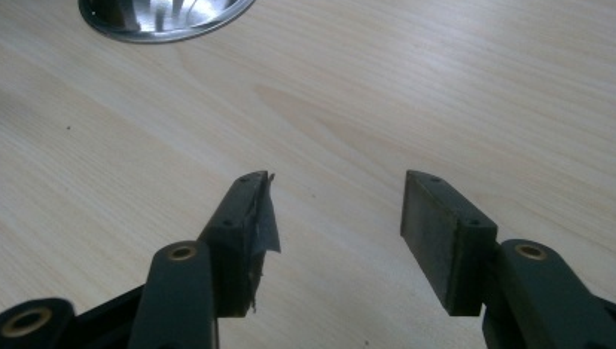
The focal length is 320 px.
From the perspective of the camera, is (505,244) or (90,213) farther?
(90,213)

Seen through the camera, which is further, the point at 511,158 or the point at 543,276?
the point at 511,158

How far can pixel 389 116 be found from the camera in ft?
0.65

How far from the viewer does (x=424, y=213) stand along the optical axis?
0.293ft

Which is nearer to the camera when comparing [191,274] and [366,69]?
[191,274]

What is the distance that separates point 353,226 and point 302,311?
0.157 ft

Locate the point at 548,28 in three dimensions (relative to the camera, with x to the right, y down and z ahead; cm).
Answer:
(17.6, -10.7, 23.6)

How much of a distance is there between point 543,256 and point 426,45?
0.652ft

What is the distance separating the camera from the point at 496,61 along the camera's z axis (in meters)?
0.22

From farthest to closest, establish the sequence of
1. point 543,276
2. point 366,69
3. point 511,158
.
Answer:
1. point 366,69
2. point 511,158
3. point 543,276

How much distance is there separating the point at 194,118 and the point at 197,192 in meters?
0.05

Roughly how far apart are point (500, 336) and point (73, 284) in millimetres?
176

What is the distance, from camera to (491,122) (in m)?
0.20

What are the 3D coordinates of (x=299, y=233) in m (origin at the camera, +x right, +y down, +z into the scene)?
(-0.004, 0.030, 0.164)

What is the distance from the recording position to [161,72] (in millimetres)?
219

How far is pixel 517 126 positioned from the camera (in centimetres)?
19.4

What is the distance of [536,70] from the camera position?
0.22 m

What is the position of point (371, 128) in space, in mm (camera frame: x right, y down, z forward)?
(38, -28, 195)

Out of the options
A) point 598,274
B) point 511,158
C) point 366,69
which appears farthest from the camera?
point 366,69

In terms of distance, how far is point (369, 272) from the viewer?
15.5 centimetres

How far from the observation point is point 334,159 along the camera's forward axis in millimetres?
185

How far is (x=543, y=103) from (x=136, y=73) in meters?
0.27

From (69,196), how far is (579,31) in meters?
0.35
